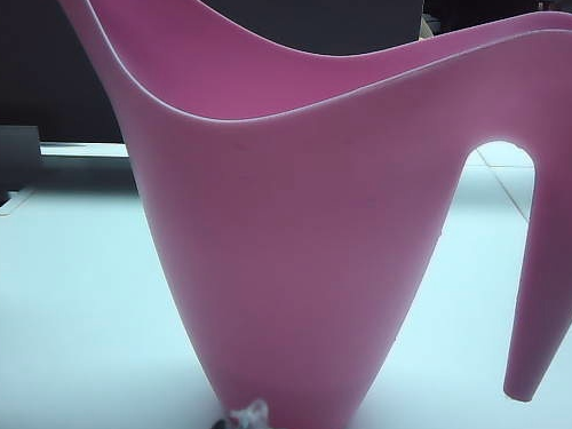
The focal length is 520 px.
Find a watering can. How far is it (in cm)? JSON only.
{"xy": [333, 239], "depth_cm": 18.0}
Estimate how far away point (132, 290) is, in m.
0.40
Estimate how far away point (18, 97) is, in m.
0.59
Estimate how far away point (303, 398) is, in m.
0.24
